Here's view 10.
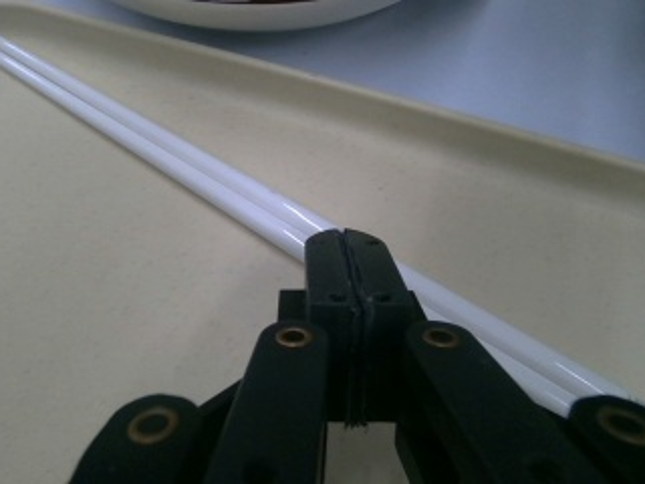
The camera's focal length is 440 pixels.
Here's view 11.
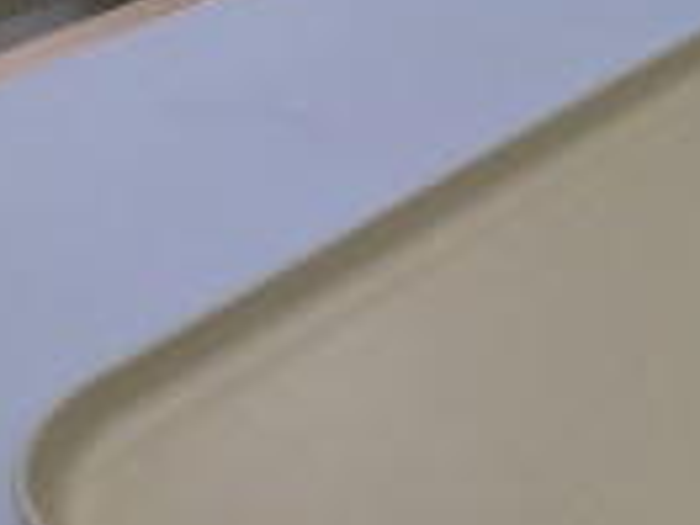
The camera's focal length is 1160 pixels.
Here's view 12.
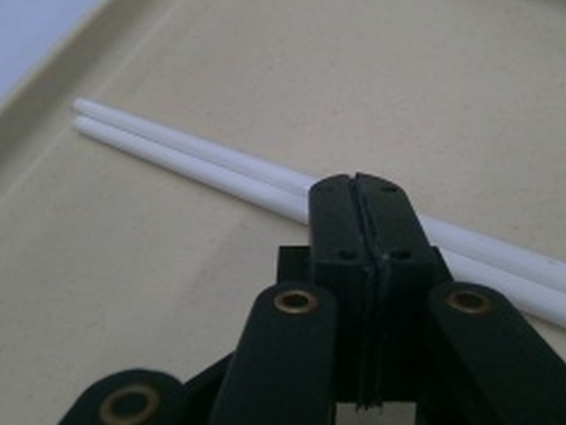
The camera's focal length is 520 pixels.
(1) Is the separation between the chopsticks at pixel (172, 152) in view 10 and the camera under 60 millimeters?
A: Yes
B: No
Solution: B
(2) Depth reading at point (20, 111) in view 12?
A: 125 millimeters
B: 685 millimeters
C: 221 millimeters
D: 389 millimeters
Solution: A
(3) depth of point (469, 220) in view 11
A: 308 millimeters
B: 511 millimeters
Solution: A
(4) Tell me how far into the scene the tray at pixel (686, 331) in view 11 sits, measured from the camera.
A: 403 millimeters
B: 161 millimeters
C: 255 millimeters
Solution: C
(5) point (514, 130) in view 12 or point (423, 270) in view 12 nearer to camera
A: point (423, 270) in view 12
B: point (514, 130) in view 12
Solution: A
